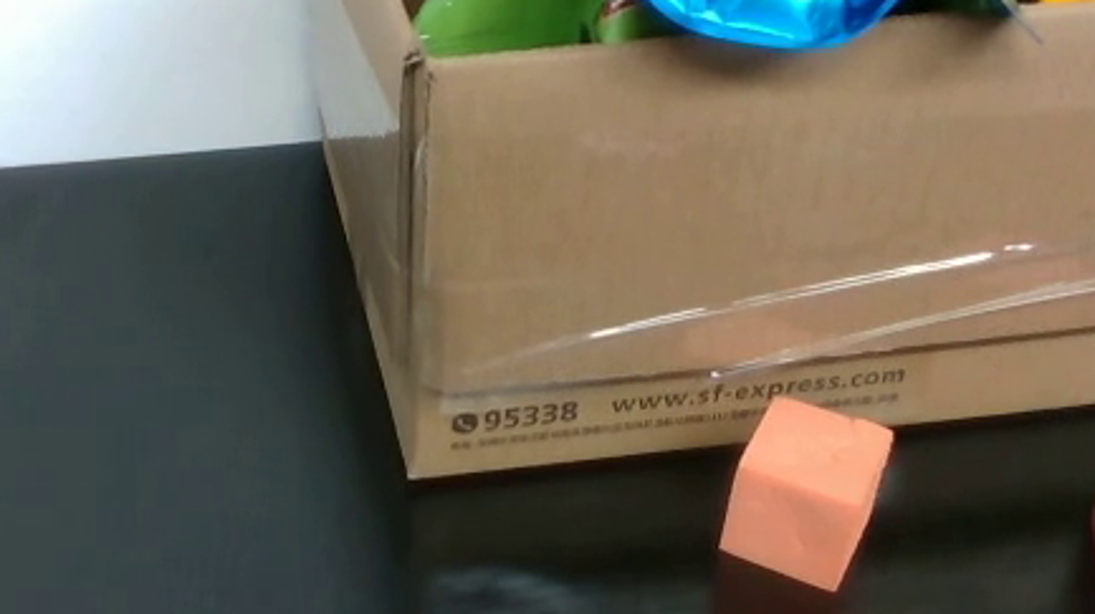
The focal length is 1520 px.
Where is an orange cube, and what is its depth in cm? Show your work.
Position in the image: (805, 496)
Edge pixels: (777, 572), (831, 409)
Span in pixels = sqrt((831 - 777)^2 + (572 - 409)^2) = 172 px
Physical span ≈ 5.2 cm
Depth = focal length * physical span / span in pixels = 1520 * 5.2 / 172 = 46.0 cm
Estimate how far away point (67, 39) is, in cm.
60.9
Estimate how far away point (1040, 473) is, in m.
0.494
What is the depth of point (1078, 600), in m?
0.451
